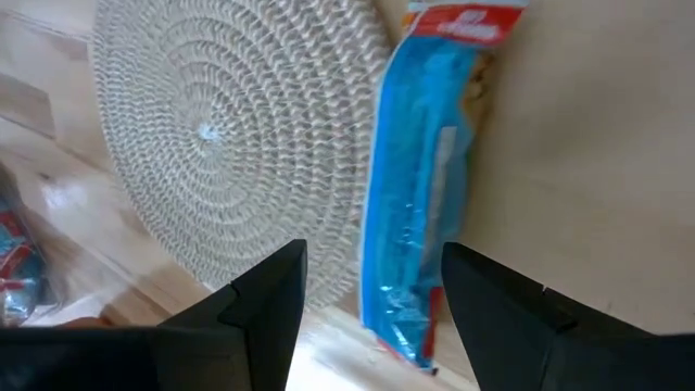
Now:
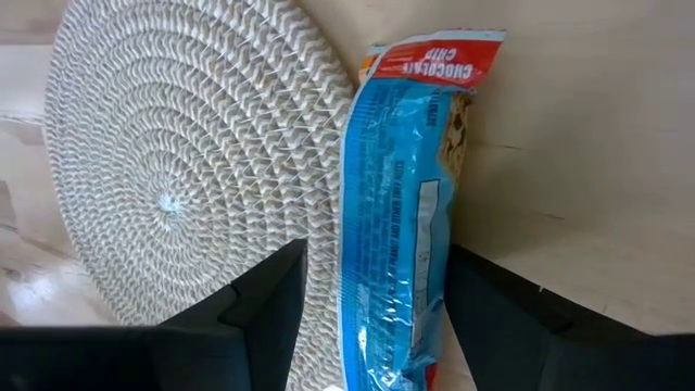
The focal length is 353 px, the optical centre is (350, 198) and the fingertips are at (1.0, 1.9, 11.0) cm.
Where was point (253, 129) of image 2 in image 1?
[294, 75]
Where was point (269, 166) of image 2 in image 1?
[305, 110]
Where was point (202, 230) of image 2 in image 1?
[236, 160]
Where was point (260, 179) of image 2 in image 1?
[295, 121]
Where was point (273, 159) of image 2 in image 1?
[309, 103]
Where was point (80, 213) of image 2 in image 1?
[121, 131]
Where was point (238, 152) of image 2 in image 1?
[278, 94]
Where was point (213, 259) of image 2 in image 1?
[243, 186]
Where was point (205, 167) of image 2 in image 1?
[245, 103]
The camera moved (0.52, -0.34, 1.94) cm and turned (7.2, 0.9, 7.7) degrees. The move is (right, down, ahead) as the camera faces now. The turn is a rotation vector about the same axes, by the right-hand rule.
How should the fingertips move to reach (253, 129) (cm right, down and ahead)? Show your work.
Match in image 1: (294, 75)
Lens distortion: small
With the camera's turn undone = (294, 75) rotated by (-7.2, -0.9, -7.7) degrees = (278, 131)
Parallax in x = 278 − 253 = 25 px
Pixels from centre = 278 − 350 = -72 px
Depth = (focal length × move right − pixels from centre × move ahead) ÷ parallax = (353 × 0.52 − (-72) × 1.94) ÷ 25 = (183.56 − (-139.68)) ÷ 25 = 323.24 ÷ 25 = 12.9 cm
Right of the camera = (x − centre x) × depth ÷ focal length = (253 − 350) × 12.9 ÷ 353 = -3.5 cm
Down from the camera = (y − centre y) × depth ÷ focal length = (129 − 198) × 12.9 ÷ 353 = -2.5 cm
Offset = (right, down, depth) − fingertips = (-3.5, -2.5, 12.9) − (1.0, 1.9, 11.0) = (-4.5, -4.4, 1.9) cm
Would the fingertips close on that exact spot? no
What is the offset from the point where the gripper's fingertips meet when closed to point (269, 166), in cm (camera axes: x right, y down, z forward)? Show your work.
Match in image 1: (305, 110)
Lens distortion: small
With the camera's turn undone = (305, 110) rotated by (-7.2, -0.9, -7.7) degrees = (292, 163)
Parallax in x = 292 − 269 = 23 px
Pixels from centre = 292 − 350 = -58 px
Depth = (focal length × move right − pixels from centre × move ahead) ÷ parallax = (353 × 0.52 − (-58) × 1.94) ÷ 23 = (183.56 − (-112.52)) ÷ 23 = 296.08 ÷ 23 = 12.9 cm
Right of the camera = (x − centre x) × depth ÷ focal length = (269 − 350) × 12.9 ÷ 353 = -3.0 cm
Down from the camera = (y − centre y) × depth ÷ focal length = (166 − 198) × 12.9 ÷ 353 = -1.2 cm
Offset = (right, down, depth) − fingertips = (-3.0, -1.2, 12.9) − (1.0, 1.9, 11.0) = (-4.0, -3.1, 1.9) cm
Would the fingertips close on that exact spot? no
